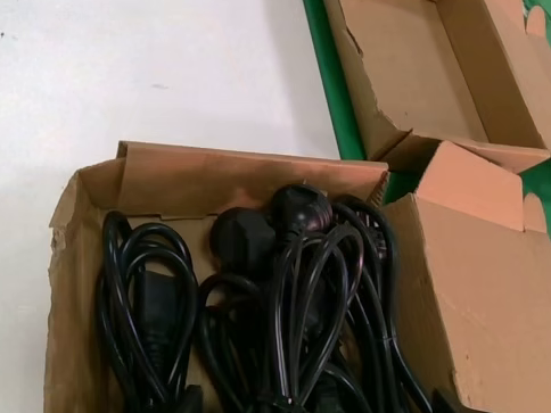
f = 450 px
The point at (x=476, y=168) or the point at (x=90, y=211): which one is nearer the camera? the point at (x=90, y=211)
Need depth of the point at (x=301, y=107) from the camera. 36.9 cm
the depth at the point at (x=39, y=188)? 25.5 cm
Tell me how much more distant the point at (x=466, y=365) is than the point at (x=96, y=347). 5.0 cm
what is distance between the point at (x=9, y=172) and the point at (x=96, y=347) 11.0 cm
